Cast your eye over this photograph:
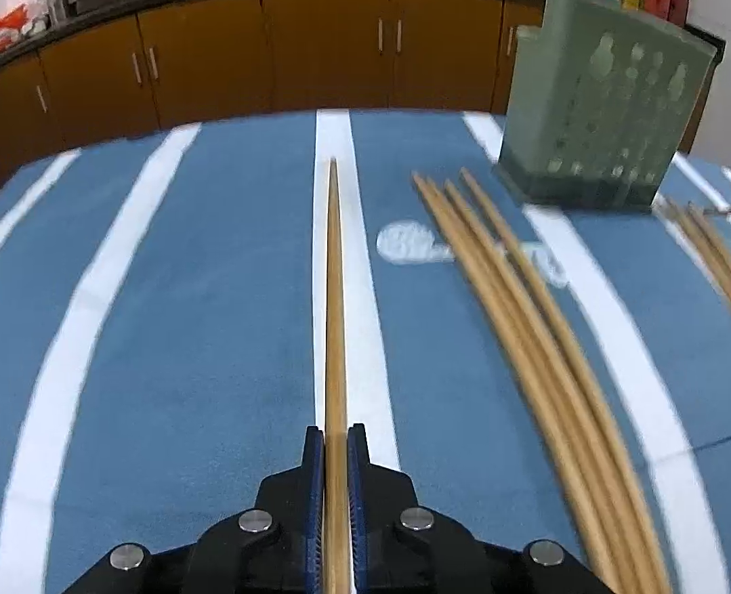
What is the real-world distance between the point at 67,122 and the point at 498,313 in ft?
5.02

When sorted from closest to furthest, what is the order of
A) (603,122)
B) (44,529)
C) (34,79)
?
(44,529) < (603,122) < (34,79)

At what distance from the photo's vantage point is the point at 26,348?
0.16m

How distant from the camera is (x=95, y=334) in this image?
170 millimetres

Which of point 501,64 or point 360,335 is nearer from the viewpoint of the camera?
point 360,335

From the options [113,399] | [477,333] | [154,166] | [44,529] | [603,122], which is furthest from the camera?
[154,166]

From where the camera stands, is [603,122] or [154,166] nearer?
[603,122]

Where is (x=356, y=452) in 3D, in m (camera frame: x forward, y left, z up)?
(0.104, 0.002, -0.040)

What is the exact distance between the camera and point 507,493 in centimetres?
12.7

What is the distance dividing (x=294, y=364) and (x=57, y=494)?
0.11m

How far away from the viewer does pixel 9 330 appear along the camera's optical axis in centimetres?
16.8

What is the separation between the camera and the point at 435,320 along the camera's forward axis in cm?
18.2

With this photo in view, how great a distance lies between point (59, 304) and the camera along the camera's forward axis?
7.20 inches

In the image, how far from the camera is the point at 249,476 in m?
0.13

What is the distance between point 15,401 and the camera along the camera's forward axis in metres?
0.14

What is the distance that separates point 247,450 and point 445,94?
1424mm

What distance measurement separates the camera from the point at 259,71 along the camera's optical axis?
45.16 inches

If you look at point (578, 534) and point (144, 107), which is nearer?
point (578, 534)

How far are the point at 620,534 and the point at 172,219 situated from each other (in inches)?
10.89

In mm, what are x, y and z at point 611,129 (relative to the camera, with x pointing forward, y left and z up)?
(216, -156, 109)

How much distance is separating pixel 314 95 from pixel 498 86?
0.64 metres

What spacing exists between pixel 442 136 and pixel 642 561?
1.028ft

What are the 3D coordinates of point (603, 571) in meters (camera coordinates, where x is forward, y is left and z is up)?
(0.100, -0.082, -0.088)
